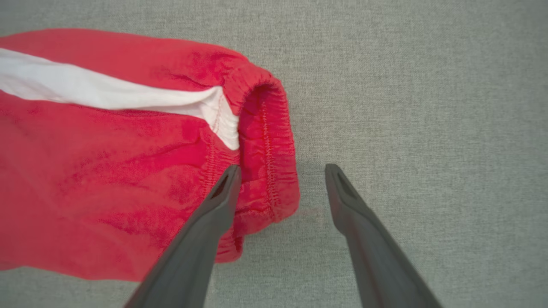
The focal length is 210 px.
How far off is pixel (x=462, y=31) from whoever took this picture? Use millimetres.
156
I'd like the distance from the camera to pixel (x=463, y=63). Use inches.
6.1
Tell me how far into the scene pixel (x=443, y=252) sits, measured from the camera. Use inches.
5.8
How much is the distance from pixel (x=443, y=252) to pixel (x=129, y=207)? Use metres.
0.211
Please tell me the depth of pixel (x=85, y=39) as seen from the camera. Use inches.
4.5
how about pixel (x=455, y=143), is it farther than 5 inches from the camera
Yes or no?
yes
